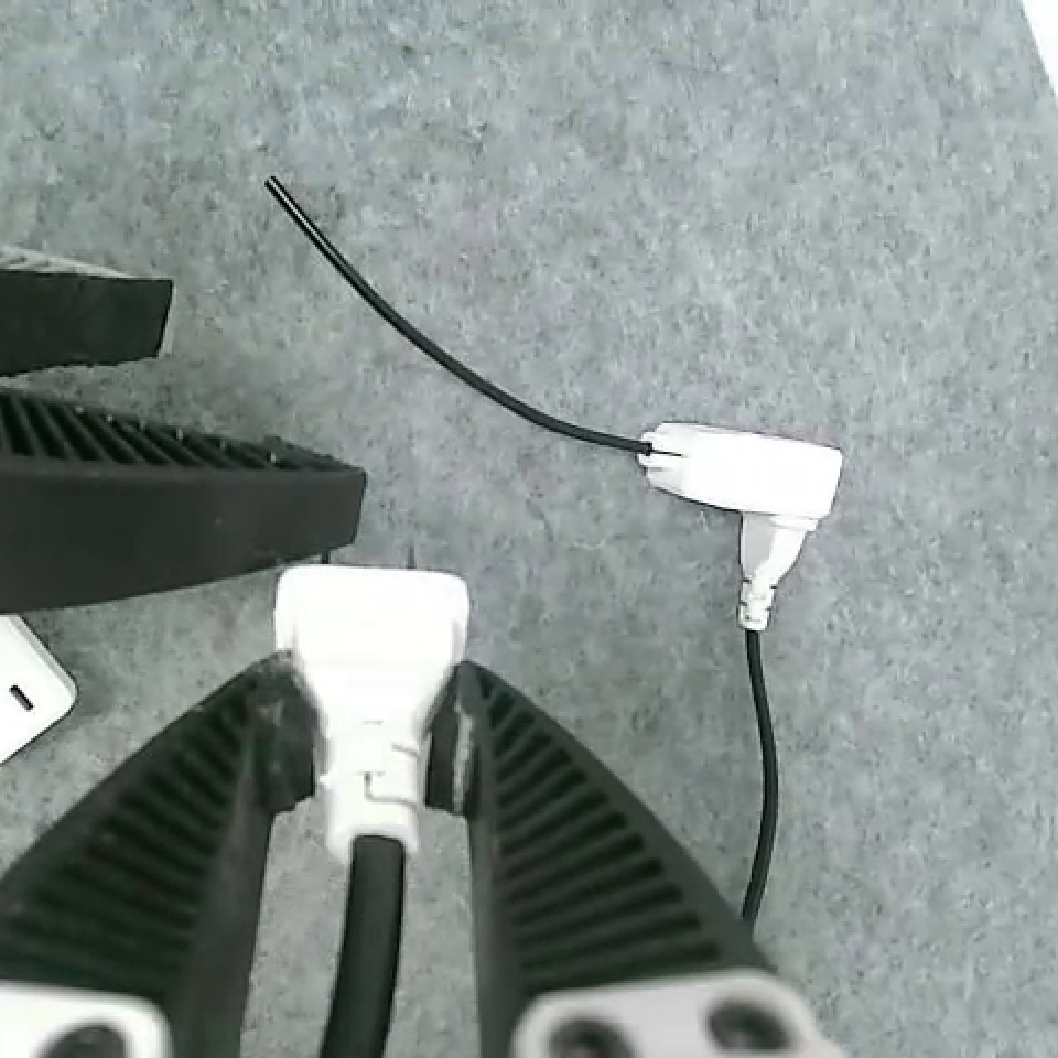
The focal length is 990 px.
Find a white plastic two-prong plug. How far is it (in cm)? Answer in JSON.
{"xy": [369, 638], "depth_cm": 12.3}
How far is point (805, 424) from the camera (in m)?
0.319
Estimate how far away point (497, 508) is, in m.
0.286
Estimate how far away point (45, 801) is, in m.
0.249
